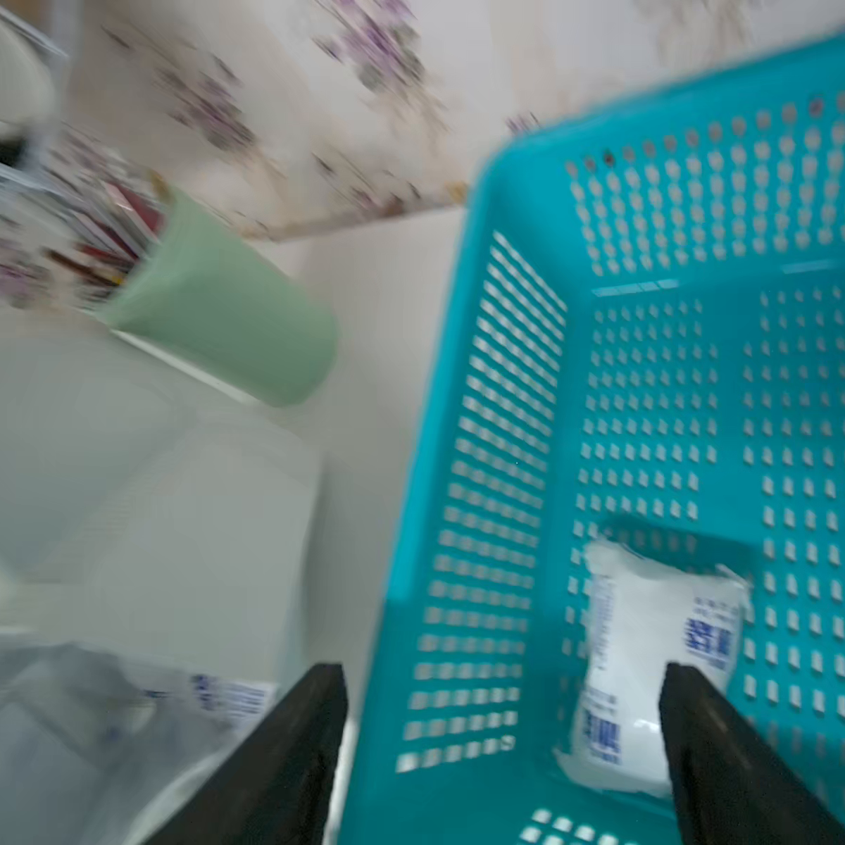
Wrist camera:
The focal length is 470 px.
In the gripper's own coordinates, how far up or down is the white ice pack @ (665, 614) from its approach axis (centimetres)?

7.5cm down

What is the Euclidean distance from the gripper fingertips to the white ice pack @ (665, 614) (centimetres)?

13.7cm

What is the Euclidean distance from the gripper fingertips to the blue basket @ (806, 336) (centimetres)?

26.0cm

